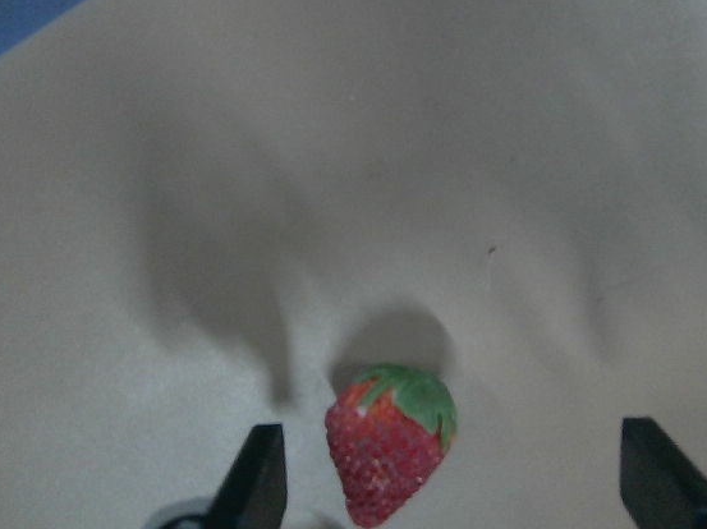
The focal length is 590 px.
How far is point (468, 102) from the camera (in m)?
0.151
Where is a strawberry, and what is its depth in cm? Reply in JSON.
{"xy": [393, 423], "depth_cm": 14.2}
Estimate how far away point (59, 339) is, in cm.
14.3
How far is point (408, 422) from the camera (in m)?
0.142
